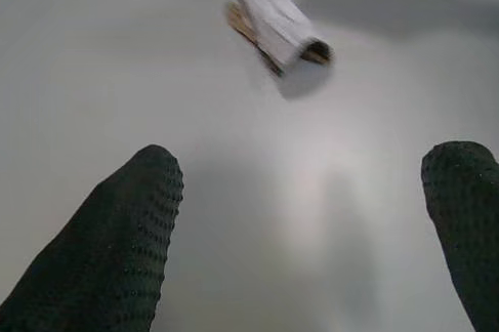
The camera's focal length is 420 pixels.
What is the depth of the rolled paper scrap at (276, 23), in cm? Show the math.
Actual size ≈ 3.6 cm
Opposite edges: (252, 43), (297, 7)
Apparent size = sqrt((297 - 252)^2 + (43 - 7)^2) = 58 px
Depth = focal length * actual size / apparent size = 420 * 3.6 / 58 = 26.1 cm
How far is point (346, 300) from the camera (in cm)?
17.1
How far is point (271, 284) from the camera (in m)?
0.179
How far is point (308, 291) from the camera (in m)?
0.176
